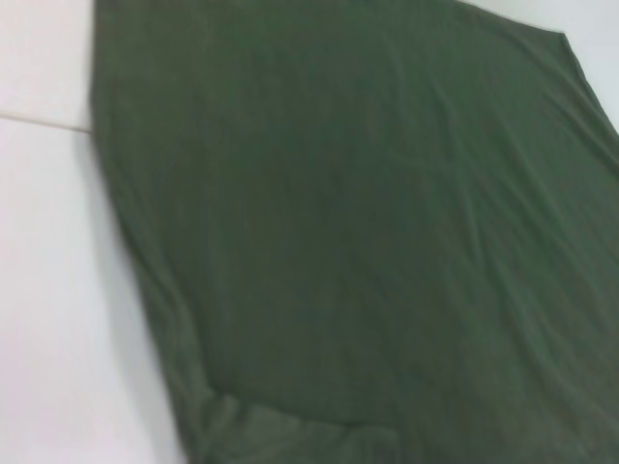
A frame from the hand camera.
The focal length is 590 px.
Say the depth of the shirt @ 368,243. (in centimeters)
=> Roughly 36.5 cm.
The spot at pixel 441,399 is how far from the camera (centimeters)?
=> It's about 32.0 cm away.
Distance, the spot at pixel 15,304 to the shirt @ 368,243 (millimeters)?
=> ~198 mm
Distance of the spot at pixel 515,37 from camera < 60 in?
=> yes
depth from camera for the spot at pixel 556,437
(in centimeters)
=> About 34.0 cm from the camera.
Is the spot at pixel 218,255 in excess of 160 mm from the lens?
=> yes
